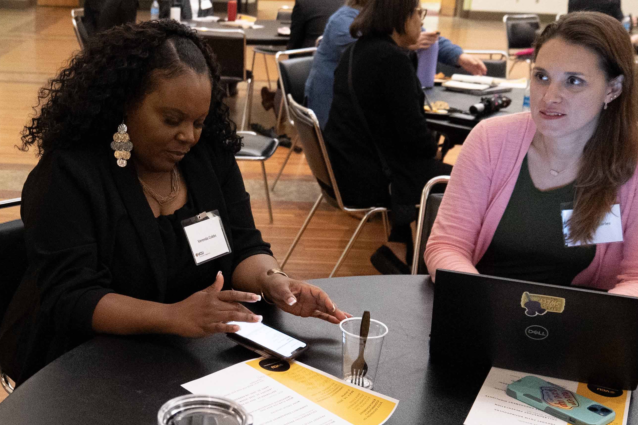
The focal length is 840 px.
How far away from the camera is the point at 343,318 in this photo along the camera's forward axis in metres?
1.57

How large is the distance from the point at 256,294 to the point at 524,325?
0.45 m

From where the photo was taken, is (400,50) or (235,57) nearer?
(400,50)

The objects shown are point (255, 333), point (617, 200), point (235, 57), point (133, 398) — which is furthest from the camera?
point (235, 57)

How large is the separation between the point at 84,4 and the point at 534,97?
6450 millimetres

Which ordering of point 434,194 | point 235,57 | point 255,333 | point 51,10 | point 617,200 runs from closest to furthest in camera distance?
point 255,333 < point 617,200 < point 434,194 < point 235,57 < point 51,10

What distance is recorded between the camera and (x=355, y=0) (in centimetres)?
525

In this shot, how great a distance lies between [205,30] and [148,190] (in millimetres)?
5144

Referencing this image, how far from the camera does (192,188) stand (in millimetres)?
1836

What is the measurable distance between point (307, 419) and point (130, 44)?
0.91m

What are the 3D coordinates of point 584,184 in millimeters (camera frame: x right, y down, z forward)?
(585, -60, 2060)

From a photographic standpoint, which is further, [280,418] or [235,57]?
[235,57]

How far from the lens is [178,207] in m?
1.80

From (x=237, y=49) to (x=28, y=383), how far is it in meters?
4.84

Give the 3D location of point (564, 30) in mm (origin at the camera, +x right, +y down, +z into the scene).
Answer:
(566, -432, 2167)

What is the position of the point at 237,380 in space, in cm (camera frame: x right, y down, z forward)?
(-13, 27, 136)

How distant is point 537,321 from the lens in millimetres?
1364

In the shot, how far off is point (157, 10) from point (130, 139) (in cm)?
621

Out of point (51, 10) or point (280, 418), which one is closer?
point (280, 418)

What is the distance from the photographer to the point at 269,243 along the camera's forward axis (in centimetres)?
387

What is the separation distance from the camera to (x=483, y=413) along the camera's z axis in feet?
4.41

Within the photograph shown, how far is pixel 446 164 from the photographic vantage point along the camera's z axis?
13.4 ft

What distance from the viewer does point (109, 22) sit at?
21.4 ft
